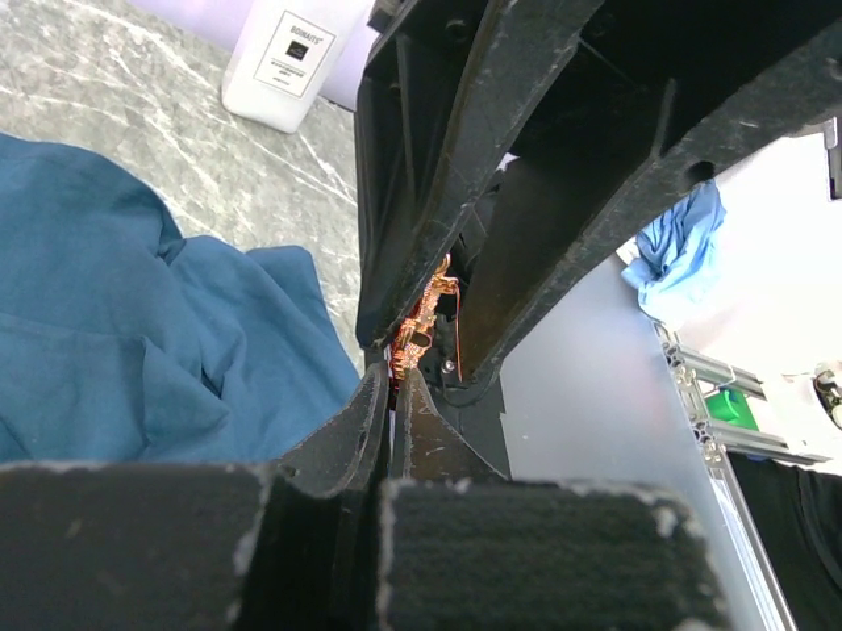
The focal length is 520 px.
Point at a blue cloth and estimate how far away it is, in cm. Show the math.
Position in the image: (674, 275)
Endpoints: (638, 299), (722, 222)
Size in pixels = √((722 - 638)² + (299 - 222)²) = 114 px
Actual size ≈ 17.4 cm
Distance from the camera = focal length · actual size / size in pixels = 520 · 17.4 / 114 = 79.4 cm
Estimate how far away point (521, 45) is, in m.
0.094
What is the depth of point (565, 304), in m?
0.679
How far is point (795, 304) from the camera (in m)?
1.434
